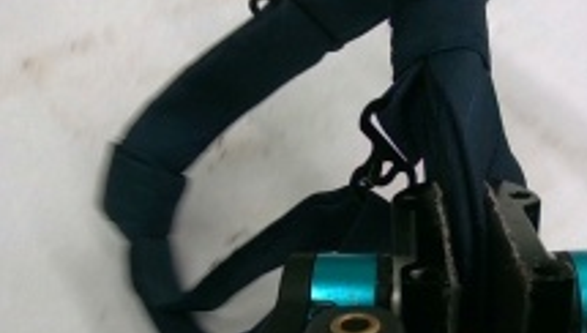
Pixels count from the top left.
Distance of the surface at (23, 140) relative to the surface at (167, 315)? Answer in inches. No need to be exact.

3 in

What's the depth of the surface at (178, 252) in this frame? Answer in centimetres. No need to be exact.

16 cm

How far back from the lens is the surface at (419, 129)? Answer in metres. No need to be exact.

0.09 m

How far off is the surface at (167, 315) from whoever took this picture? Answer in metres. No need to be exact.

0.15 m

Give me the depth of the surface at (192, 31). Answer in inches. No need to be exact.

9 in

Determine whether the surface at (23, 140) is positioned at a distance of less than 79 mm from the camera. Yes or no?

no

